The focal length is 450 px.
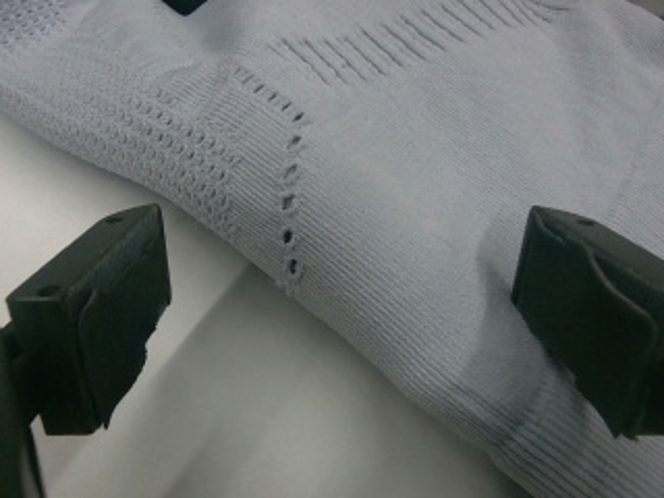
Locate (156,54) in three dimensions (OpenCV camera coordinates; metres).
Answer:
(-0.040, -0.044, 0.101)

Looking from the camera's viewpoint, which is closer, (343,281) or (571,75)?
(343,281)

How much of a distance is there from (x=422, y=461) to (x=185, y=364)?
58 millimetres

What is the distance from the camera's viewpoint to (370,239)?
8.4 centimetres

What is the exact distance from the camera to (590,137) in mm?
128

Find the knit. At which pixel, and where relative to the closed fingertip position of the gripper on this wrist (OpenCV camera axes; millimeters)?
(411,156), offset (13, -22, -12)

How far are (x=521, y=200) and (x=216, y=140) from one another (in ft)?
0.23

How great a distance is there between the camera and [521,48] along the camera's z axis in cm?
12.8

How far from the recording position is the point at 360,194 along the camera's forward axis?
3.35 inches

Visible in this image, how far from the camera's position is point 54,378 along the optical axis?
65mm

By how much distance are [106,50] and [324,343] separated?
8.8cm

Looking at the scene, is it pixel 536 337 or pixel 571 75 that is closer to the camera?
pixel 536 337

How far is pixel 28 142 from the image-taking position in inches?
5.21

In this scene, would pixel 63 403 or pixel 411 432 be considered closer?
pixel 63 403

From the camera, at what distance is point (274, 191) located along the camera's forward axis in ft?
0.27

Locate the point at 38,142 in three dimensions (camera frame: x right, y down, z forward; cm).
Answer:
(-9.0, -3.3, 13.3)

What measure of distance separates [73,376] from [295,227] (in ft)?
0.14

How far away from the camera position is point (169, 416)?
0.10 metres
